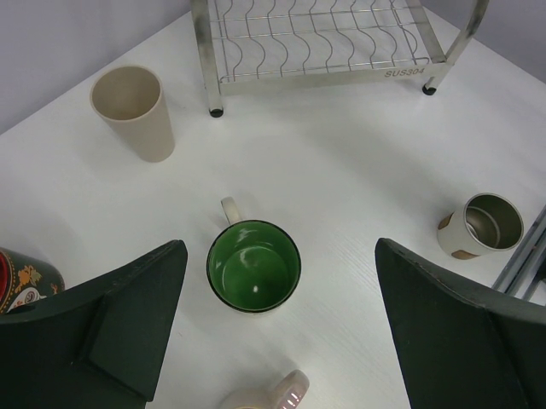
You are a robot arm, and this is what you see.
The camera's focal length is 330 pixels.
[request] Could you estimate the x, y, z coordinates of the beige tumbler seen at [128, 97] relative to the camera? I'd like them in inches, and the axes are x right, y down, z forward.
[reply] [-8.1, -5.9, 18.0]
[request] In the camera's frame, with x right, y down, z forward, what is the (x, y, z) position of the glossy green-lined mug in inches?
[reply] [-1.3, 3.0, 18.1]
